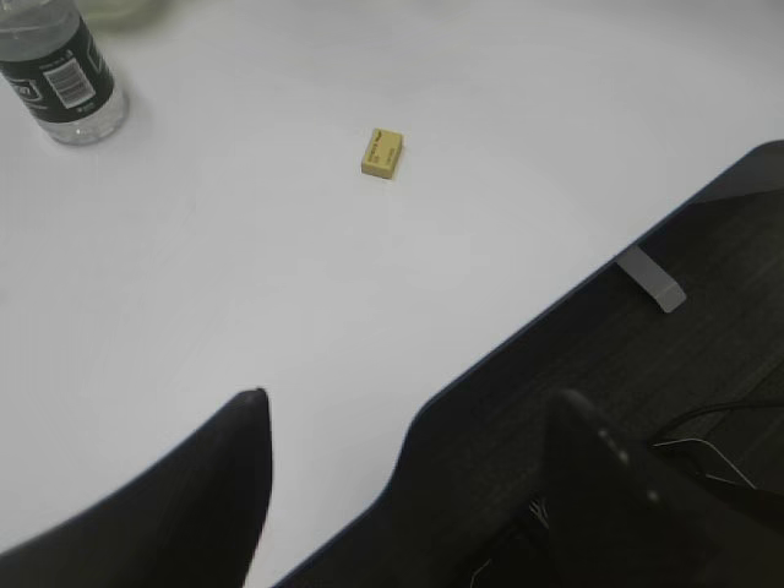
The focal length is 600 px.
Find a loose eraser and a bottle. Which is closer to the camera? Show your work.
Loose eraser: at (384, 153), depth ~ 40.1 cm
Bottle: at (55, 67), depth ~ 34.7 cm
Comparison: 34.7 < 40.1
Answer: bottle
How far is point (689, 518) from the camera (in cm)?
7.5
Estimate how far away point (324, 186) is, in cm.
40.0
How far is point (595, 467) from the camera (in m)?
0.092
